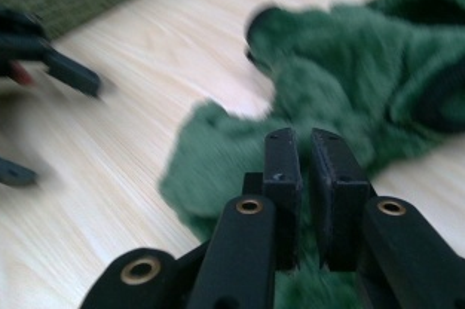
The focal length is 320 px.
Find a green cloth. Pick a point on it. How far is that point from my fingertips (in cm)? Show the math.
Where the fingertips would meet: at (293, 149), depth: about 11.2 cm
Green cloth: at (397, 69), depth: about 17.0 cm
Forward = object depth - fingertip depth = 17.0 - 11.2 = 5.8 cm
Right of the fingertips: about 5.9 cm
Down from the fingertips: about -3.9 cm
Distance = sqrt(forward^2 + right^2 + down^2) = sqrt(5.8^2 + 5.9^2 + (-3.9)^2) = 9.1 cm
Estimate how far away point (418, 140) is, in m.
0.182
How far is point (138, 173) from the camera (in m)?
0.211
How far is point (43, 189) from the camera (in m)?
0.213
